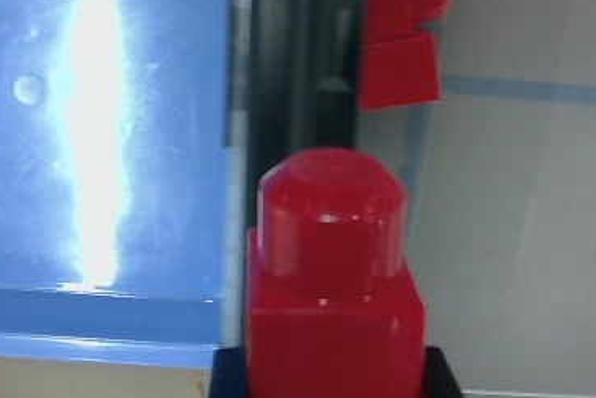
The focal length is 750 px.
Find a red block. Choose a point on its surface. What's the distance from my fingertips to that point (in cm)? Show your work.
Where the fingertips would meet: pixel (327, 393), depth ~ 16.0 cm
Red block: pixel (335, 322), depth ~ 13.0 cm
Ahead = object depth - fingertip depth = 13.0 - 16.0 = -3.0 cm
Right of the fingertips ~ -0.1 cm
Down from the fingertips ~ -2.3 cm
Total distance = sqrt(ahead**2 + right**2 + down**2) = sqrt((-3.0)**2 + (-0.1)**2 + (-2.3)**2) = 3.8 cm
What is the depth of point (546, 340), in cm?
41.1
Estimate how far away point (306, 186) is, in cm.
13.4
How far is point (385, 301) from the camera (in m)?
0.132
